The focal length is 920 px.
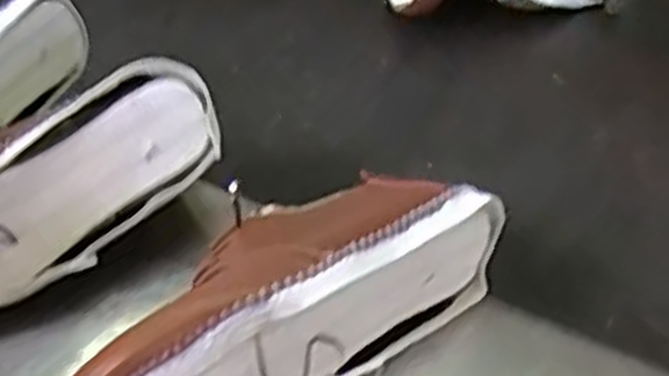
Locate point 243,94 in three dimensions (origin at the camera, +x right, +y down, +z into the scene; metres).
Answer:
(-0.073, -0.074, 0.725)

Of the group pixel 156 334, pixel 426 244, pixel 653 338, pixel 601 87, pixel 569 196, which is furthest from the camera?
pixel 601 87

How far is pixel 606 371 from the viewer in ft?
1.569

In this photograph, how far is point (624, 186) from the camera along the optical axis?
65.5cm

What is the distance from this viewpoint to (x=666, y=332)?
1.825ft

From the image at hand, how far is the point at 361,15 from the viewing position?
0.847 metres

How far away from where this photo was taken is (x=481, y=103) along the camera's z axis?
0.724 meters

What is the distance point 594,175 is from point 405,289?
24.7 centimetres

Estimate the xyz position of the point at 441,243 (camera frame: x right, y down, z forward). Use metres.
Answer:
(0.053, 0.028, 0.469)

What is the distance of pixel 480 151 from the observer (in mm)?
672

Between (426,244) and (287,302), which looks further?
(426,244)

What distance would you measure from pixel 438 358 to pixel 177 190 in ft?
0.561

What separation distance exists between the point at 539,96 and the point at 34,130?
1.329ft

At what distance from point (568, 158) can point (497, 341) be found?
22.3cm

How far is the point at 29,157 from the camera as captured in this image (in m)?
0.478

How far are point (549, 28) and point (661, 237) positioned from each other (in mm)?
284

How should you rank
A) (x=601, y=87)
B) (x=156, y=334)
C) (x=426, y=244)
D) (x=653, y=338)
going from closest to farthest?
(x=156, y=334), (x=426, y=244), (x=653, y=338), (x=601, y=87)

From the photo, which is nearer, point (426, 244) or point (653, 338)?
point (426, 244)

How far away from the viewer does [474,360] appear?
18.90 inches

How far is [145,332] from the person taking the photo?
1.243ft

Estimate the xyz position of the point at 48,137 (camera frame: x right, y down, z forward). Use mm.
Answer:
(-154, -27, 481)

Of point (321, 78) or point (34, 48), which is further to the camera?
point (321, 78)

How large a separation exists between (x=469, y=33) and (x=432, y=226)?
0.401 m
